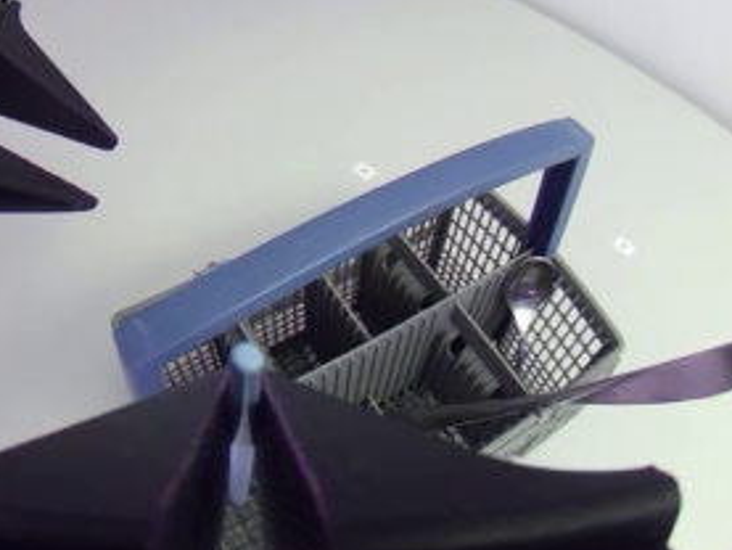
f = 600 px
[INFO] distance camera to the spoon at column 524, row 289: 322 mm
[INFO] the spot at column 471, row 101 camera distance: 574 mm
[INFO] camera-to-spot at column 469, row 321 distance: 303 mm
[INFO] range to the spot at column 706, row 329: 439 mm
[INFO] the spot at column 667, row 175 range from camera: 535 mm
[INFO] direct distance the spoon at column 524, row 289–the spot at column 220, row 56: 435 mm
